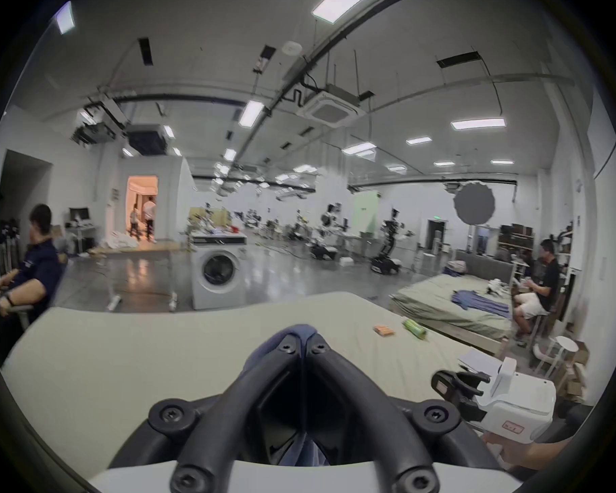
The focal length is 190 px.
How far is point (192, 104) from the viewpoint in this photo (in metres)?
4.811

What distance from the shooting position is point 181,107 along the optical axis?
479.3cm

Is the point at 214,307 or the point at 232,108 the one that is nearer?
the point at 214,307

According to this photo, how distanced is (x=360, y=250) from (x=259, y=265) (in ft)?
11.640

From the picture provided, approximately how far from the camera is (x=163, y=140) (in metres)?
4.219

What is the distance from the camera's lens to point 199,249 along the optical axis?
173.2 centimetres

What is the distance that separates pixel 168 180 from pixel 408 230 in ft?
24.408

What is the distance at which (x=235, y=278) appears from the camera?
1980 mm

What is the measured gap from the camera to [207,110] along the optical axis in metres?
5.343

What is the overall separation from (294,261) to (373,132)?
6349mm

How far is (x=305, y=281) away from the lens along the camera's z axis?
3370 mm

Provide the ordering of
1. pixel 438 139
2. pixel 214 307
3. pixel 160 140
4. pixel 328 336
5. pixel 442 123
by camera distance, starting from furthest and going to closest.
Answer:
pixel 438 139 → pixel 442 123 → pixel 160 140 → pixel 214 307 → pixel 328 336

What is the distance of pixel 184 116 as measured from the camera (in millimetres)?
5352

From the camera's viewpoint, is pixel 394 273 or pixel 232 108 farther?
pixel 232 108

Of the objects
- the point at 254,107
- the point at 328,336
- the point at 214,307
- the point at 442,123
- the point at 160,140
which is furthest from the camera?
the point at 442,123

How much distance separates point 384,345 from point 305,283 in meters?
2.572

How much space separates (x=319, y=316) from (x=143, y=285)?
9.355 feet

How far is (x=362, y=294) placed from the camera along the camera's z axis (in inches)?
115.39

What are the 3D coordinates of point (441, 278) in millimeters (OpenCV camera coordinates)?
(1884, 438, 2259)

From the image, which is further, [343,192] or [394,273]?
[343,192]

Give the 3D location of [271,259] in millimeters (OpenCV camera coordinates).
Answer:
(-942, 343, 4876)

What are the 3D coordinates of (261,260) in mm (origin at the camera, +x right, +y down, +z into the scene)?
(-1167, 349, 4695)

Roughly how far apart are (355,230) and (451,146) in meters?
6.035
